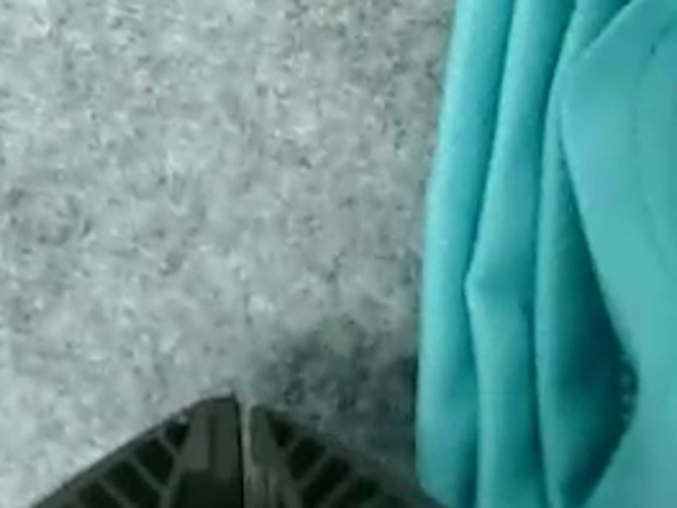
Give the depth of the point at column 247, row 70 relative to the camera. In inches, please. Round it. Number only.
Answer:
6
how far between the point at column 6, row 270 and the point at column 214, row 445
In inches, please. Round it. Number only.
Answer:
2
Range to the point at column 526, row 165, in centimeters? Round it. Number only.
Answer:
13
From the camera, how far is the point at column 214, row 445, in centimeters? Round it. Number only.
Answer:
12
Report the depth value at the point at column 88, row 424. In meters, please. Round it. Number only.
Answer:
0.15
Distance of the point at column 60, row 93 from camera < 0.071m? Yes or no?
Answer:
no
